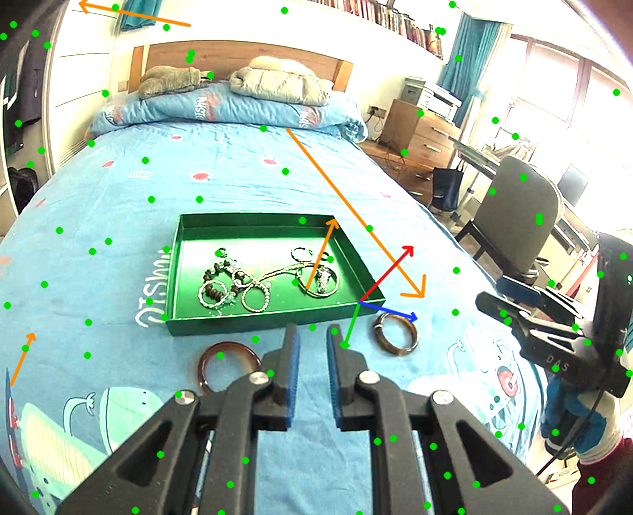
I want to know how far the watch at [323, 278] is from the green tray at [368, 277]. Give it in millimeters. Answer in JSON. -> {"result_mm": 73}
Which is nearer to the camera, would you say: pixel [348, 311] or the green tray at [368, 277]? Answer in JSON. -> {"result": "pixel [348, 311]"}
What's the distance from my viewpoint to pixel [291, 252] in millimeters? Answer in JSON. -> {"result_mm": 414}
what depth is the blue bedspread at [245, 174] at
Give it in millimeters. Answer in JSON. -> {"result_mm": 606}
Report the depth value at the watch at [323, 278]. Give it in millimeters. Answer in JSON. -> {"result_mm": 370}
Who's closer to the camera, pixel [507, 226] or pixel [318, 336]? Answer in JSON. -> {"result": "pixel [318, 336]"}
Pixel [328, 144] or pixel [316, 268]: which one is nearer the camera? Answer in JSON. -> {"result": "pixel [316, 268]"}
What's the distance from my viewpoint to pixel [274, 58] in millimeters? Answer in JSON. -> {"result_mm": 997}
